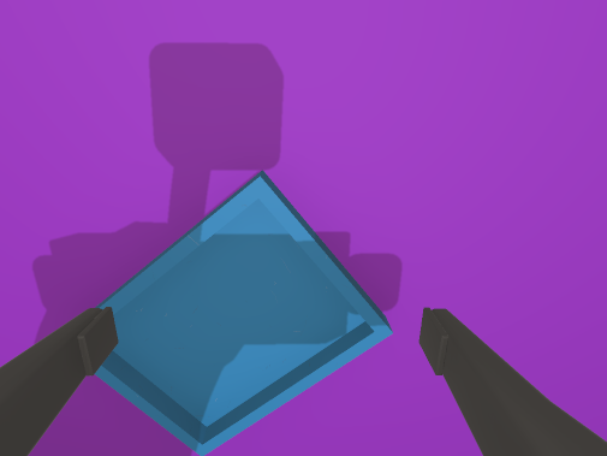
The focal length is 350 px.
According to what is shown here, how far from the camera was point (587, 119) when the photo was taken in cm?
15.1

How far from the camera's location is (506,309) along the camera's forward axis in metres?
0.183

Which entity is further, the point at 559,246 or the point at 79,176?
the point at 559,246

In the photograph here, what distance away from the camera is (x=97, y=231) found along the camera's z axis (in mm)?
159

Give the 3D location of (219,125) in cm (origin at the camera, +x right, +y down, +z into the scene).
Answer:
(-3.6, -4.3, 14.6)

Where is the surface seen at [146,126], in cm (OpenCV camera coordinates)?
(-6.6, -4.2, 14.5)

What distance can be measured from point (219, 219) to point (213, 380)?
9.7 cm

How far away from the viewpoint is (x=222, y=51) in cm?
13.6

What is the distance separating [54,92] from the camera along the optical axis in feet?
0.456

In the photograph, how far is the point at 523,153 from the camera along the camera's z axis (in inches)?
6.09

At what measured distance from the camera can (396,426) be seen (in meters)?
0.208

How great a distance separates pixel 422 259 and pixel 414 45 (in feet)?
0.312

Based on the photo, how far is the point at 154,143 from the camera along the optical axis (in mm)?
147

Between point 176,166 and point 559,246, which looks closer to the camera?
point 176,166

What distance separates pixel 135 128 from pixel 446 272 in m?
0.158

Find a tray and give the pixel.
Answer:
(236, 320)

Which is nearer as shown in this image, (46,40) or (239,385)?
(46,40)

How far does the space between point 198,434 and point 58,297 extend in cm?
10.3
